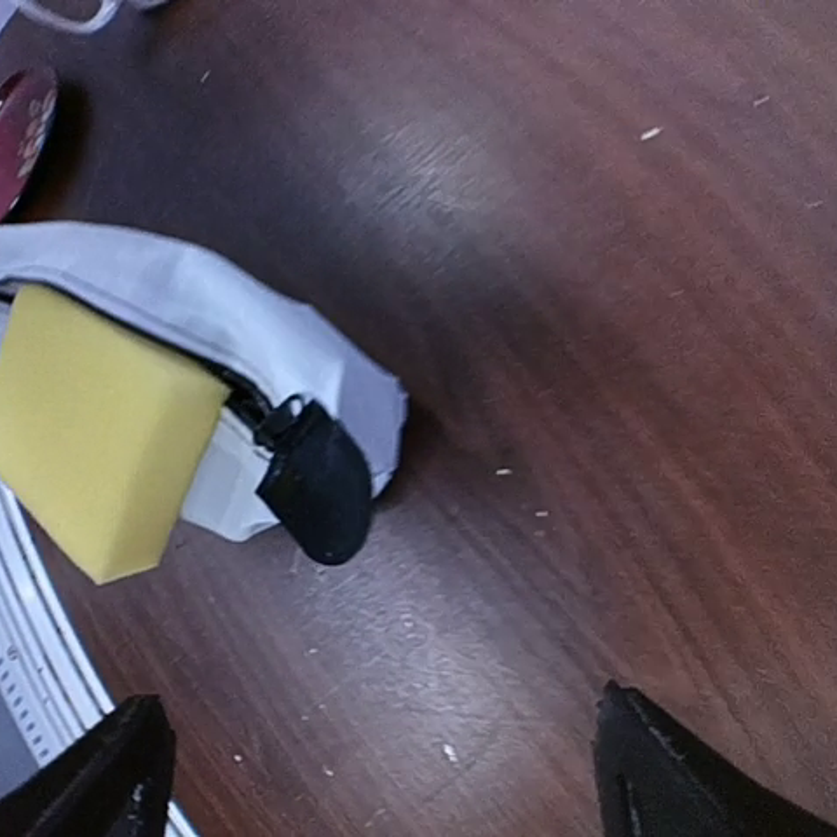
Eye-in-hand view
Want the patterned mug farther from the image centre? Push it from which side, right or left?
right
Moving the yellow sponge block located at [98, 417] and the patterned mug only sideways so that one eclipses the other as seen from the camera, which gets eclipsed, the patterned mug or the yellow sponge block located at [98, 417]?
the patterned mug
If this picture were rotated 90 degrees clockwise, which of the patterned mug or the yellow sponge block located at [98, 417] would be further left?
the yellow sponge block
